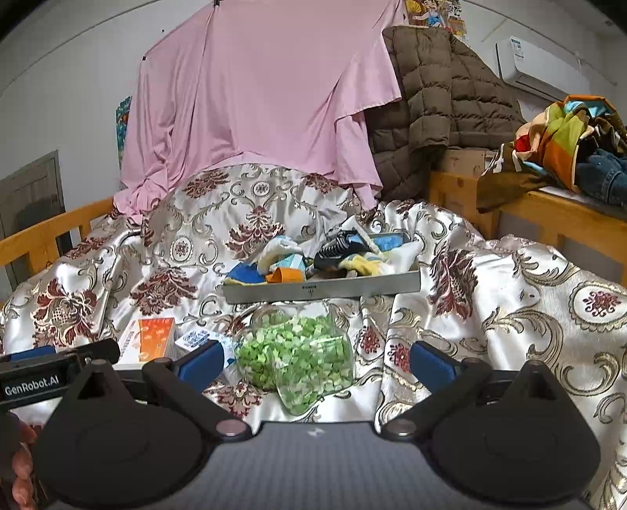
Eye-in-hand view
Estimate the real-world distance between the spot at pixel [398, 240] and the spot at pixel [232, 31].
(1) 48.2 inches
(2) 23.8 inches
1
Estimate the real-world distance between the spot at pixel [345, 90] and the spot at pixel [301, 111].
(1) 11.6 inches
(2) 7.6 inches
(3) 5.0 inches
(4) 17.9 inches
1
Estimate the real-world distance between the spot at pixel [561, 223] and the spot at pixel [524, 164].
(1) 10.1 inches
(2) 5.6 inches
2
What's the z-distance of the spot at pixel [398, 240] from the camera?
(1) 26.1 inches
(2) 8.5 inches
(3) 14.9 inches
1
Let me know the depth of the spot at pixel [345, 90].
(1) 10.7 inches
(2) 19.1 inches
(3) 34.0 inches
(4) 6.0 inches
3
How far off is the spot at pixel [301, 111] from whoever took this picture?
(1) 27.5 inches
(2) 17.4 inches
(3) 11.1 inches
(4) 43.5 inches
4
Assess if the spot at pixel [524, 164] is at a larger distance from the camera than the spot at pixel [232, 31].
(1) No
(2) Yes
1
